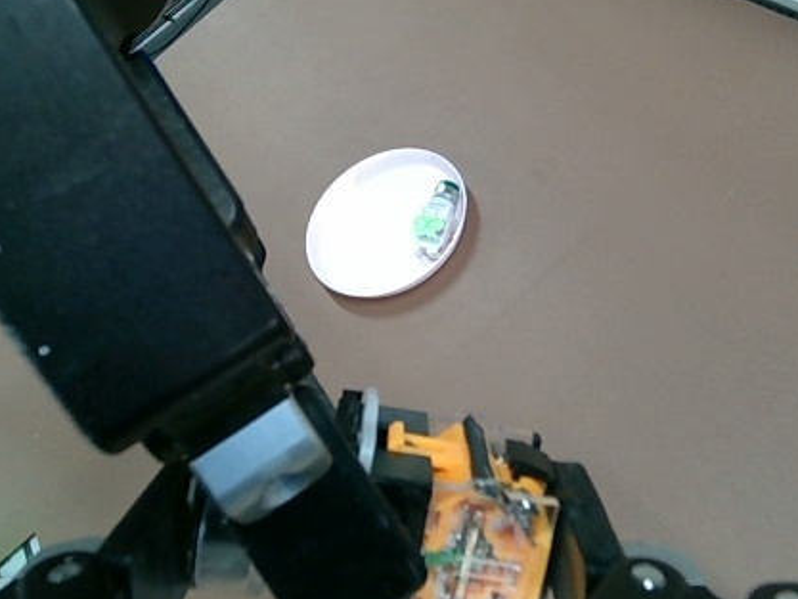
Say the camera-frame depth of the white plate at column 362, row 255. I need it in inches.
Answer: That's 31.1 inches.
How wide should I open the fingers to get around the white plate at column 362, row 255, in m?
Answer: Close to 0.185 meters.
